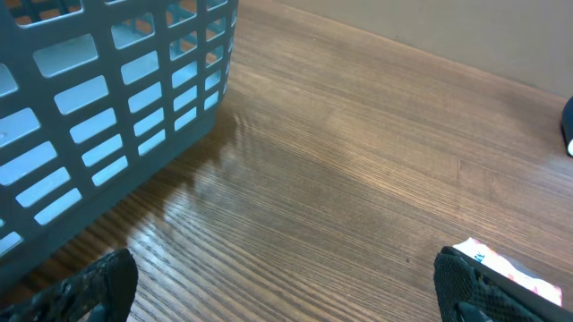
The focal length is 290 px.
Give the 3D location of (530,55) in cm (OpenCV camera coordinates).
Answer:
(40.3, -17.7, 47.6)

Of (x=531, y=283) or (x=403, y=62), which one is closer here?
(x=531, y=283)

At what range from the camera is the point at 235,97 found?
0.363 metres

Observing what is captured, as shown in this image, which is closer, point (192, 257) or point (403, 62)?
point (192, 257)

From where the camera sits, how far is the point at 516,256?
0.266m

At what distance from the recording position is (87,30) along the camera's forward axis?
13.1cm

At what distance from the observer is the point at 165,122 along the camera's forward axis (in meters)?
0.220

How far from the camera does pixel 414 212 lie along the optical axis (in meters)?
0.283

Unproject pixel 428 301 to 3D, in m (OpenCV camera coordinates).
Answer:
(0.111, 0.110, 0.226)

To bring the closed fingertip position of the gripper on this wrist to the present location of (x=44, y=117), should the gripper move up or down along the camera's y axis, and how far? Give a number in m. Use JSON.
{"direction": "up", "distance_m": 0.055}

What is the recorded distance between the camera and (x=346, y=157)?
319mm

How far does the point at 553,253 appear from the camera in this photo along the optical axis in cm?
27.4

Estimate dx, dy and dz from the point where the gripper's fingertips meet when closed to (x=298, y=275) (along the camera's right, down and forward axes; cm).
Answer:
(1.0, 5.5, 13.0)

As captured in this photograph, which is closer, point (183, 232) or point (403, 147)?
point (183, 232)

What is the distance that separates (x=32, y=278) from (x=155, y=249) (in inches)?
3.08

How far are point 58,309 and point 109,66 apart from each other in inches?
4.98

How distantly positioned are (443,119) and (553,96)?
0.847 feet

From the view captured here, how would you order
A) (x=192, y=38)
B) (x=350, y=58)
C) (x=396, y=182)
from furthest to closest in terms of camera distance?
1. (x=350, y=58)
2. (x=396, y=182)
3. (x=192, y=38)

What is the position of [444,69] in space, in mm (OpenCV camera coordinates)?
(270, -159, 495)

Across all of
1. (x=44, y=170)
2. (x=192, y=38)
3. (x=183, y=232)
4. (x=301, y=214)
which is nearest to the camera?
(x=44, y=170)

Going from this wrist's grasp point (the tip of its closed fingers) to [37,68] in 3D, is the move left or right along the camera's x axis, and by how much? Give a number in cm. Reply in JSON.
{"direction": "left", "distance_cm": 10.5}

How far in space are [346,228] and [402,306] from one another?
0.240 feet

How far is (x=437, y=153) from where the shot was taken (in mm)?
346

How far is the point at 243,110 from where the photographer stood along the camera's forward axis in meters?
0.348

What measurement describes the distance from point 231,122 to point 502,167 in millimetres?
328

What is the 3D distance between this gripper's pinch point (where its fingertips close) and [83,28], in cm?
13.4

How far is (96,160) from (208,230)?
9.8 centimetres
